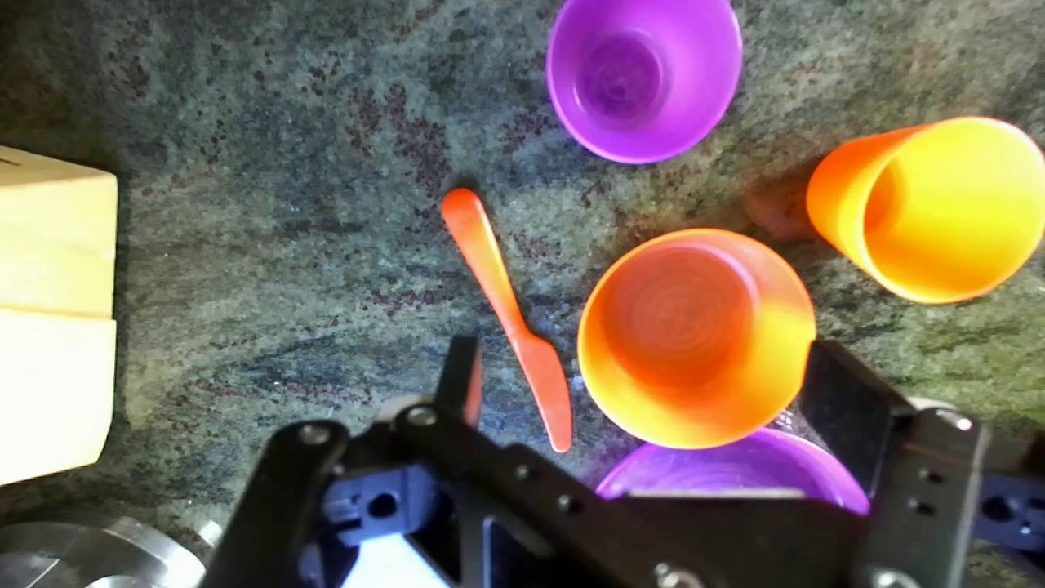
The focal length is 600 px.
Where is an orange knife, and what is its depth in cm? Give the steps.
Pixel: (466, 219)
Edges: (454, 190), (572, 437)
Apparent size = √((572 − 454)² + (437 − 190)²) = 274 px
Real size ≈ 16.7 cm
Distance = focal length × real size ÷ apparent size = 600 × 16.7 ÷ 274 = 36.6 cm
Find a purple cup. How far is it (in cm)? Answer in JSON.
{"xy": [643, 54], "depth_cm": 31.1}
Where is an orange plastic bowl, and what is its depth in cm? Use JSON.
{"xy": [698, 323], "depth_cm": 34.9}
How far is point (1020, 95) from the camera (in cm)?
31.2
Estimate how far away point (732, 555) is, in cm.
8.3
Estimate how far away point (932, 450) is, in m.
0.10
